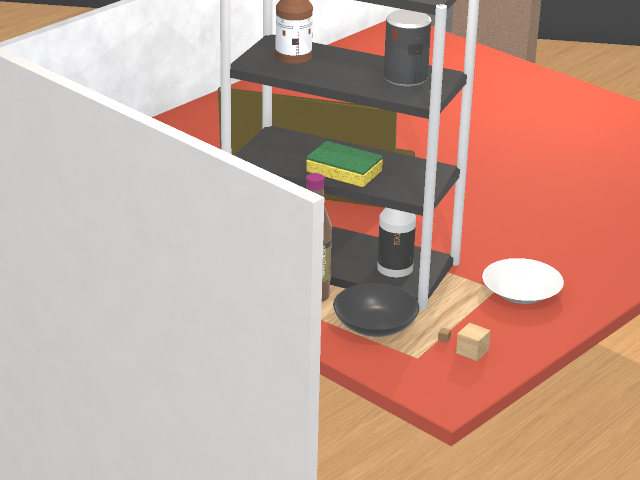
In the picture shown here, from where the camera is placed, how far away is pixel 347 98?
265.8 centimetres

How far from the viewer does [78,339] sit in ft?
8.154

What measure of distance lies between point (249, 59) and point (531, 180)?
2.378 feet

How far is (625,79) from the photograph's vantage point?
5.228m

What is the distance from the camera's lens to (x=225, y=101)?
2751 mm

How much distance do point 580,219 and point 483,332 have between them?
51.1cm

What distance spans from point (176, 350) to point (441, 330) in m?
0.562

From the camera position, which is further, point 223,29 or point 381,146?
point 381,146

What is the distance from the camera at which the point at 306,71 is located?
2723 millimetres

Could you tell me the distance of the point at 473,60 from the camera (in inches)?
106.88

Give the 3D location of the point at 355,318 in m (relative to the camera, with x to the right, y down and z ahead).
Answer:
(0.060, 0.133, 2.749)

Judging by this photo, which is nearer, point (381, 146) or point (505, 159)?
point (381, 146)

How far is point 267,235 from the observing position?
2.076m

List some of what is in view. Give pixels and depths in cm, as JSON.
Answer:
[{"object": "cube", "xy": [473, 341], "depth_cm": 264.2}, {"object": "bottle", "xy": [396, 242], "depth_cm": 280.9}]

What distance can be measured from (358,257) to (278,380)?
0.756 m

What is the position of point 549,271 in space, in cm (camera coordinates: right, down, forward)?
(40.7, 5.6, 286.6)

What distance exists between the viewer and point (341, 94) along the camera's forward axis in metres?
2.659

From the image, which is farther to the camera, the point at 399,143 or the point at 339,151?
the point at 399,143
